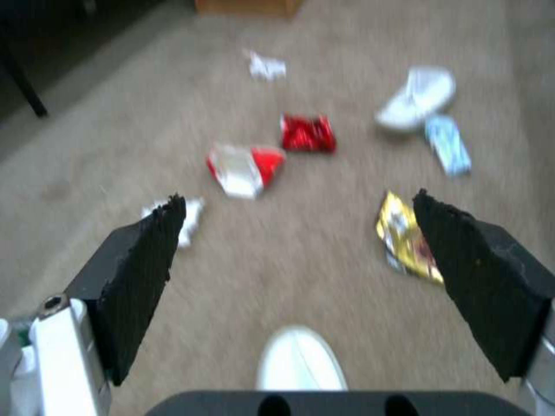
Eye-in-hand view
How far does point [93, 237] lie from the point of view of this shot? 51.6 cm
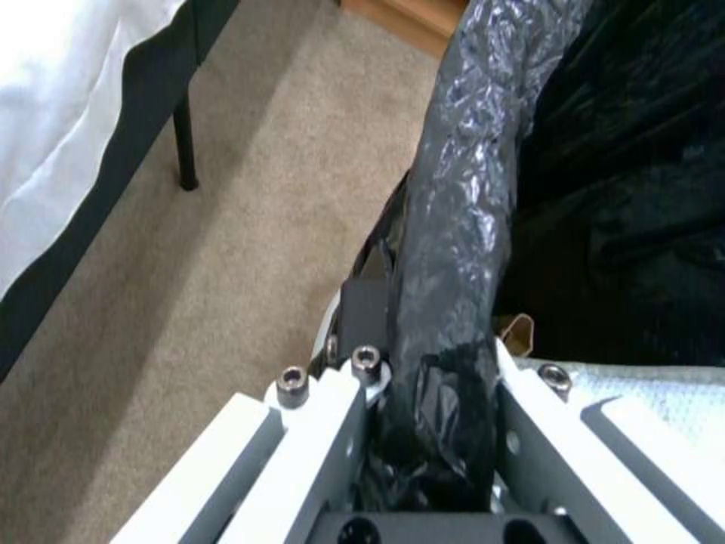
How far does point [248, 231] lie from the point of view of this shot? 63.4 cm
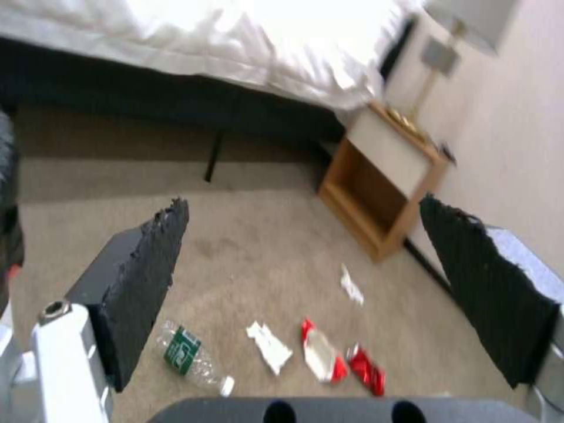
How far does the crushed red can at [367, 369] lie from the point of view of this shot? 80.0 cm
